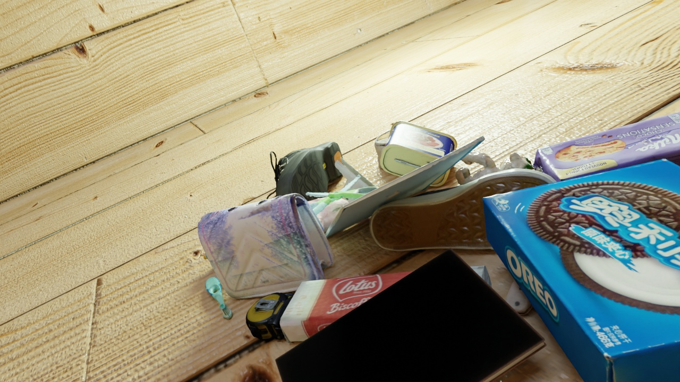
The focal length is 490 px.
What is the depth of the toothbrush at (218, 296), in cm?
69.6
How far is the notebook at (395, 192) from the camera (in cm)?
64.4
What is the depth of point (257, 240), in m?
0.623
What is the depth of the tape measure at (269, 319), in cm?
58.4
